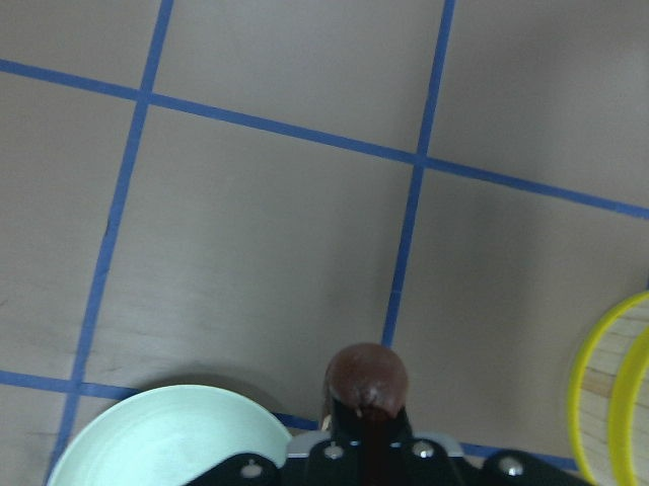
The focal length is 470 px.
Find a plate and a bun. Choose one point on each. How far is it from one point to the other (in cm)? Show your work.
Plate: at (167, 435), depth: about 37.4 cm
Bun: at (365, 377), depth: about 15.5 cm
Gap in the image plane: about 17.9 cm
Depth gap = 37.4 - 15.5 = 21.9 cm
Distance = sqrt(gap in the image plane^2 + depth gap^2) = sqrt(17.9^2 + 21.9^2) = 28.3 cm
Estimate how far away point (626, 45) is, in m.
0.449
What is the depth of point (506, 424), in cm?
41.6
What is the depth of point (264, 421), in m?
0.367
